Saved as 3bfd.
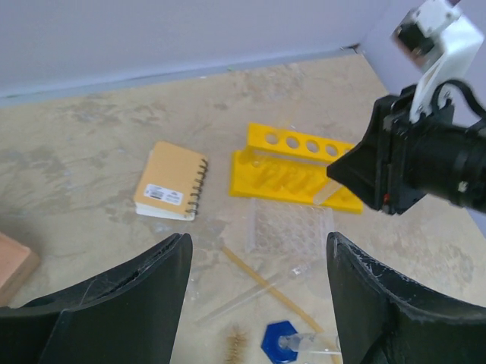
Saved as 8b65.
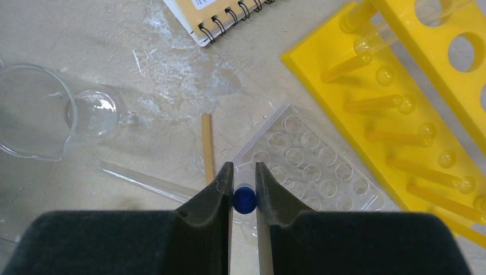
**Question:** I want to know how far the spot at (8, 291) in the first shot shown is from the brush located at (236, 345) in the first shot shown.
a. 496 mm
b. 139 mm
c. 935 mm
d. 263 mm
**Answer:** d

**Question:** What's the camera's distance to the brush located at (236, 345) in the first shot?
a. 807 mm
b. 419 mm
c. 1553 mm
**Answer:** b

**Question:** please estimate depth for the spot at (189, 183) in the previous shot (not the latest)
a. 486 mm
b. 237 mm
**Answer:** a

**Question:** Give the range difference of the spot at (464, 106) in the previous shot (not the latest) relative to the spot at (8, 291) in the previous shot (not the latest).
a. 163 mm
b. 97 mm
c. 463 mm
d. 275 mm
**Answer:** a

